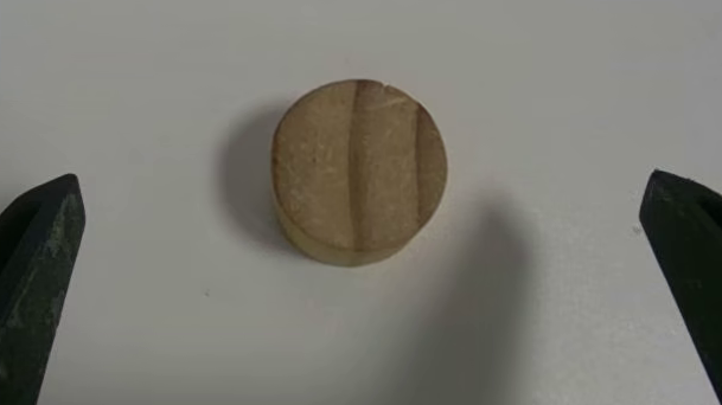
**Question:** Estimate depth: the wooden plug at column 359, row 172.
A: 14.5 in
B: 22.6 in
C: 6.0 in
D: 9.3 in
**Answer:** C: 6.0 in

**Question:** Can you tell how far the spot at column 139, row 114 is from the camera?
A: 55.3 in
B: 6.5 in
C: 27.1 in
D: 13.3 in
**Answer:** B: 6.5 in

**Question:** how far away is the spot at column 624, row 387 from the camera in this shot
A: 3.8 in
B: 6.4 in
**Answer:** B: 6.4 in

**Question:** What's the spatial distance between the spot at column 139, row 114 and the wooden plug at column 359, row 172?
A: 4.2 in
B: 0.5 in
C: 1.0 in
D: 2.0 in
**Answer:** D: 2.0 in

